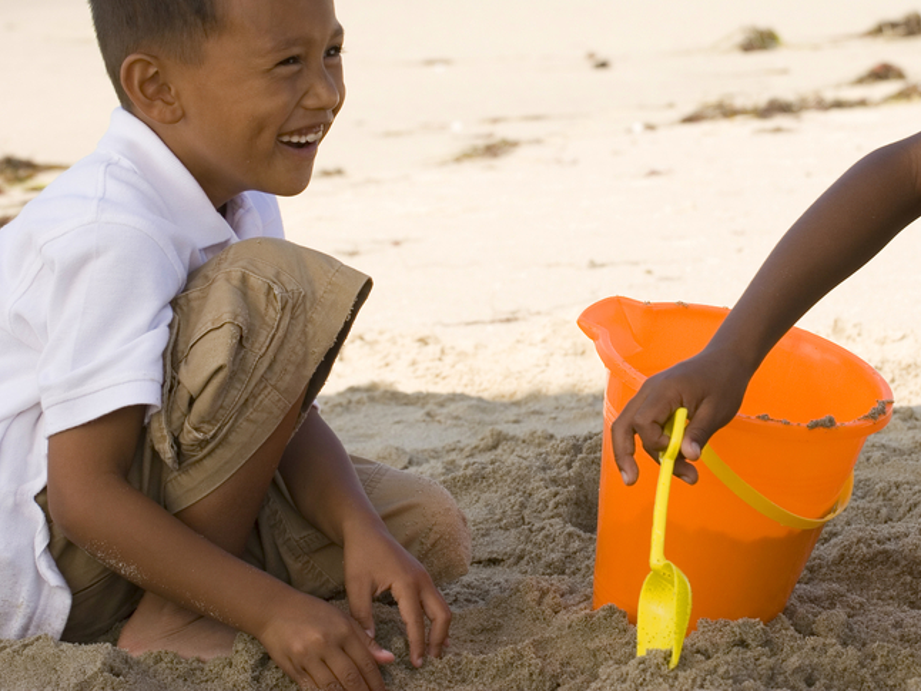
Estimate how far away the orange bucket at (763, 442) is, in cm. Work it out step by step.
Endpoints: (692, 303), (692, 628)
Physical size ~ 24.7 cm
Size in pixels = 628 - 303 = 325 px
Focal length ~ 4170 px
Distance = focal length * physical size / size in pixels = 4170 * 24.7 / 325 = 316.9 cm
